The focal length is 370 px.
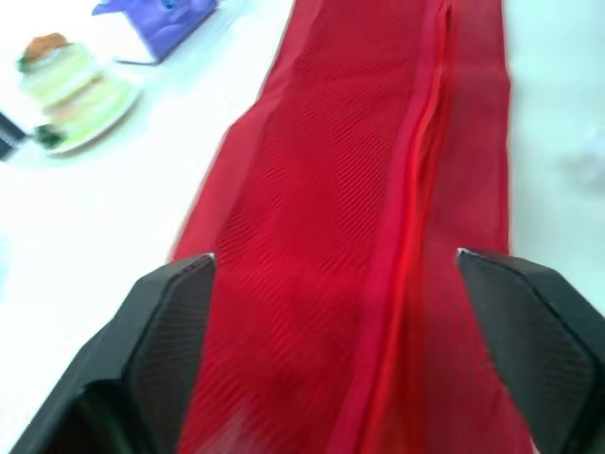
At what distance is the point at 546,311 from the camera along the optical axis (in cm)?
6.6

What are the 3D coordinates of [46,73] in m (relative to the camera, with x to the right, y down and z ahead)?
(-0.235, -0.141, 0.335)

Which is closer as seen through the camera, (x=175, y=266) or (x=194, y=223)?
(x=175, y=266)

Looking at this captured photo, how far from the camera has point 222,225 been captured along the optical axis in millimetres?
200

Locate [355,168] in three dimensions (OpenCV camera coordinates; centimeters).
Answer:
(2.8, -3.2, 20.4)

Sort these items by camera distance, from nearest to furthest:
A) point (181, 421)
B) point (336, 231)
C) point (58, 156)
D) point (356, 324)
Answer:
point (181, 421), point (356, 324), point (336, 231), point (58, 156)

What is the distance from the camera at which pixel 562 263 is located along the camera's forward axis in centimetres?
14.6

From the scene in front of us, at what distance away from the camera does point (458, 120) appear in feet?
0.66

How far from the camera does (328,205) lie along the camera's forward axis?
192 millimetres

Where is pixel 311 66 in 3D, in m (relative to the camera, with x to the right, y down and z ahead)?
(0.005, -0.123, 0.283)

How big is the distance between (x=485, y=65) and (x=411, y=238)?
0.14 m

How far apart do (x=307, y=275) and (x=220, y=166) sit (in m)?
0.12

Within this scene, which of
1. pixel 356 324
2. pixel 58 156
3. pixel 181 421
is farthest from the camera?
pixel 58 156

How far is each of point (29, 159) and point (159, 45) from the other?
0.618 ft

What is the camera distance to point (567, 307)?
2.54 inches

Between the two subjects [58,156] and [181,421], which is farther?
[58,156]

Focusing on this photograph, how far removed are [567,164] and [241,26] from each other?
1.195 feet

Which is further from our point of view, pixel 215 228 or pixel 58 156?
pixel 58 156

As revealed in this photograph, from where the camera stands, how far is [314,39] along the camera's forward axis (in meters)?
0.31

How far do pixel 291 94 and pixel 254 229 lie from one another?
0.404 ft

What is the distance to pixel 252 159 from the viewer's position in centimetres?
22.9

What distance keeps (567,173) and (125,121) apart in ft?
1.20

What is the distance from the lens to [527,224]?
0.16m
